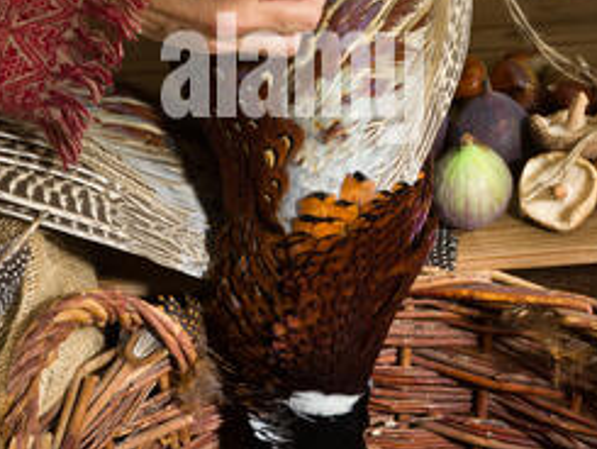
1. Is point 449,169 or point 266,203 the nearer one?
Point 266,203 is closer.
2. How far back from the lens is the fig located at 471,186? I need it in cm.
Close to 108.4 centimetres.
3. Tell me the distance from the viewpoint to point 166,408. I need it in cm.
99.4 centimetres from the camera.
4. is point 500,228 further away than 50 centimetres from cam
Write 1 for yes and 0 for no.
1
